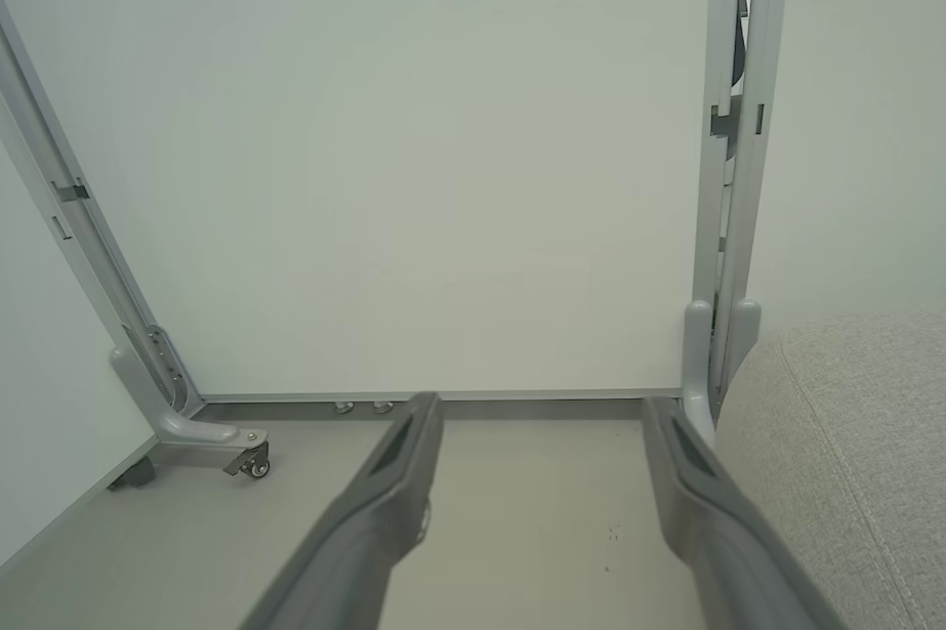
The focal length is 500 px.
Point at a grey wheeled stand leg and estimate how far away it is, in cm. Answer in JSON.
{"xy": [183, 433], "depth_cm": 87.6}
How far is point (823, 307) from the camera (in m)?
0.73
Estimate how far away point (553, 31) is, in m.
0.61
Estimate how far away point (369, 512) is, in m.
0.08
